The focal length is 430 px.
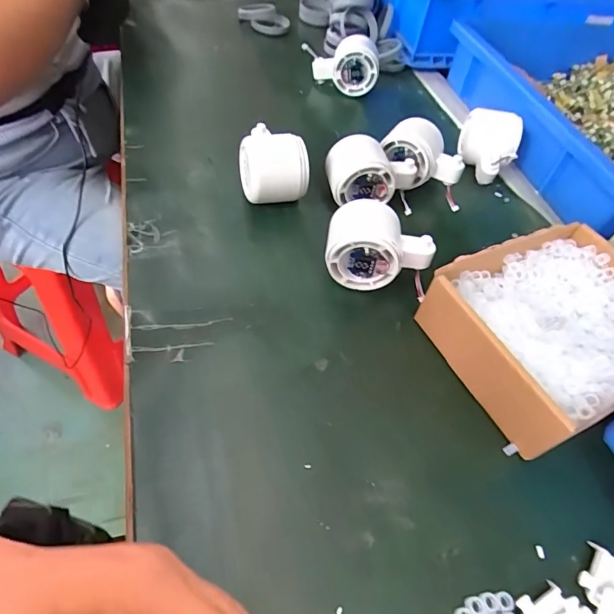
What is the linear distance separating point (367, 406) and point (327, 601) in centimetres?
11.5

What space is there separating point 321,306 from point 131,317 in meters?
0.143

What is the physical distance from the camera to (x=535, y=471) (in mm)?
279

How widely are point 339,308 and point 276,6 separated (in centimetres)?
55.7

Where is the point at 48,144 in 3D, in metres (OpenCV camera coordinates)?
(-0.357, -0.224, 0.588)

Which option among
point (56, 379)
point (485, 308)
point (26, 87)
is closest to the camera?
point (485, 308)

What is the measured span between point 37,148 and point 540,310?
2.094 ft

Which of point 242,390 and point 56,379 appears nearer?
point 242,390

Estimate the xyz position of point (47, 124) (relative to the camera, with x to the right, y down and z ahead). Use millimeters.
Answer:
(-350, -246, 574)

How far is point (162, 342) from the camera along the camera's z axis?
0.295 metres

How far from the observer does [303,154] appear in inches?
14.75

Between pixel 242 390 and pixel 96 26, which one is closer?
pixel 242 390

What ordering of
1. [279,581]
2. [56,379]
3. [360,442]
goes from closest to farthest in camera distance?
[279,581]
[360,442]
[56,379]

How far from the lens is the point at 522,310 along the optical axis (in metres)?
0.322

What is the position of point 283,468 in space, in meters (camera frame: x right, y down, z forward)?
(-0.014, 0.098, 0.257)

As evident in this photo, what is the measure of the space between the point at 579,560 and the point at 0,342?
1.244 meters

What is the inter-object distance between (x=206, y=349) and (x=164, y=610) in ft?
0.564

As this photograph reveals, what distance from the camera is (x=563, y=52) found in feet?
2.219

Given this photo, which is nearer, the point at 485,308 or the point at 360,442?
the point at 360,442

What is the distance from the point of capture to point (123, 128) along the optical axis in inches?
16.91

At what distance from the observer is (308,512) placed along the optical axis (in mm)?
245

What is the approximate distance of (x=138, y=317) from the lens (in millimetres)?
301

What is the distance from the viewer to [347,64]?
0.535 m
